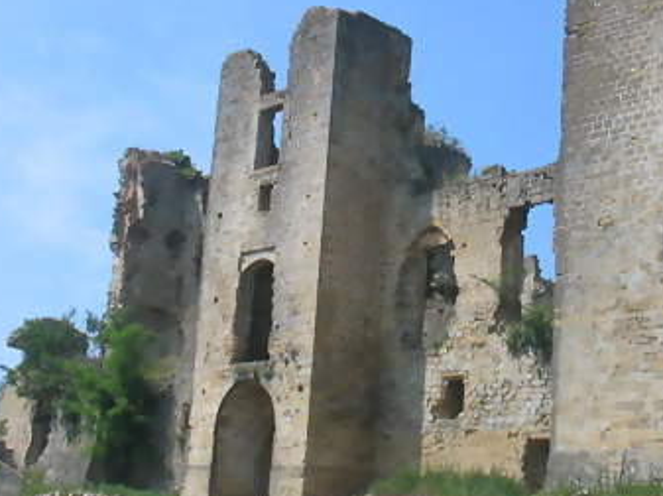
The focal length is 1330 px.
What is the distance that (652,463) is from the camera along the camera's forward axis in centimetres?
1661

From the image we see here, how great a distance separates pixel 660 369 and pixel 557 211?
2.86 m

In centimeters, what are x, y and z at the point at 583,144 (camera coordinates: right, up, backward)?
(353, 145, -1840)

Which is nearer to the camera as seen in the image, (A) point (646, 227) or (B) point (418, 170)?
(A) point (646, 227)

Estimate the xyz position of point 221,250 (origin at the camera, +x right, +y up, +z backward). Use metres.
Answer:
(-2.00, -0.05, -24.43)

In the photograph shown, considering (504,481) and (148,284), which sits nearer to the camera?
(504,481)

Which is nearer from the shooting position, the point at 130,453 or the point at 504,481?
the point at 504,481

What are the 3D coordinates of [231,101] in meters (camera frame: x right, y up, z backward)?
(-1.90, 2.78, -25.32)

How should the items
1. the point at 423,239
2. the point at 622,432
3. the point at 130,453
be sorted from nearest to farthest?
the point at 622,432
the point at 423,239
the point at 130,453

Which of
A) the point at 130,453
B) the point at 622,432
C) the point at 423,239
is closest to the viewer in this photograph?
the point at 622,432

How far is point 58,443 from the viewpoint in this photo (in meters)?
29.1

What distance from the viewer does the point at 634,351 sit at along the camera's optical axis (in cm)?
1714

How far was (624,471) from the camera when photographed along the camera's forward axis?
55.3 feet

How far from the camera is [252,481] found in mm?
23906

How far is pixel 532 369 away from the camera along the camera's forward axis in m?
20.4

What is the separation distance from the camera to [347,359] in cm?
2239

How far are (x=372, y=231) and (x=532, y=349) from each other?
3.99 m

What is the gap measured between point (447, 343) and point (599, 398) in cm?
477

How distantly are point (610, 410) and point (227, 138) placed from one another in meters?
10.5

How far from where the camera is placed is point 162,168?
32406mm

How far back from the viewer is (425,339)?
2231 cm

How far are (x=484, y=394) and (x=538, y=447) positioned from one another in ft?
4.25

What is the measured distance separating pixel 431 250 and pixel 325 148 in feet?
8.90
